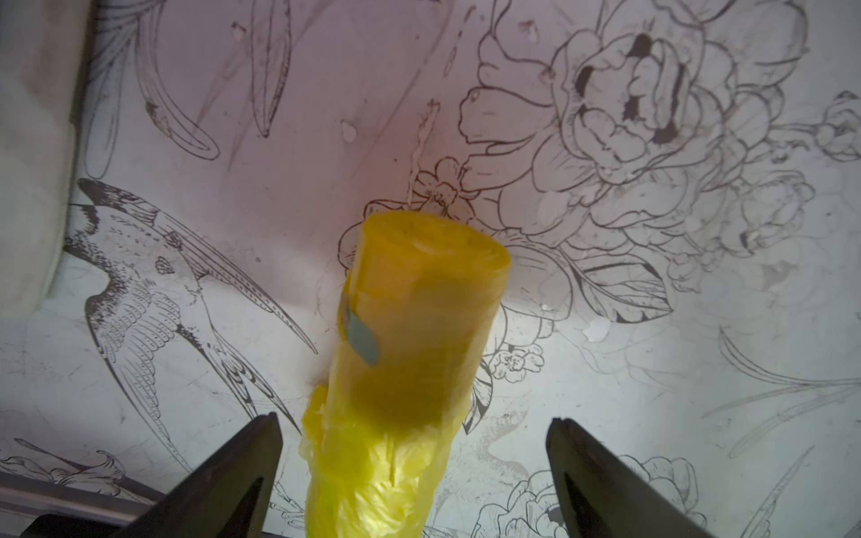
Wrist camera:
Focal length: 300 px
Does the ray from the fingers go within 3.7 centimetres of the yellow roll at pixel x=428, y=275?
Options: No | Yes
No
